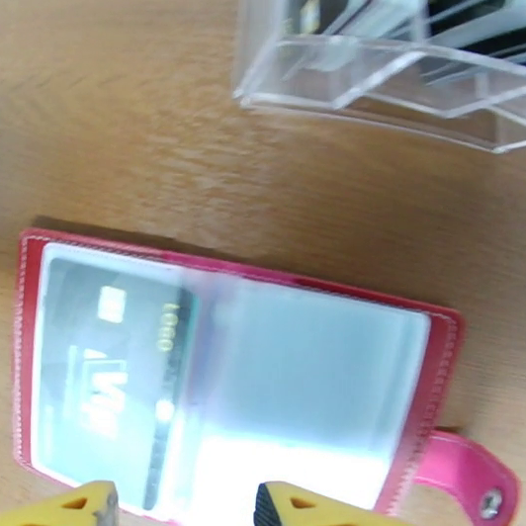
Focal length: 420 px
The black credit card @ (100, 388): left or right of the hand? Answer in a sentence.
In this image, the black credit card @ (100, 388) sits on the gripper's left.
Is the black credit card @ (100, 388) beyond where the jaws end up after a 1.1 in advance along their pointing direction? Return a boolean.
true
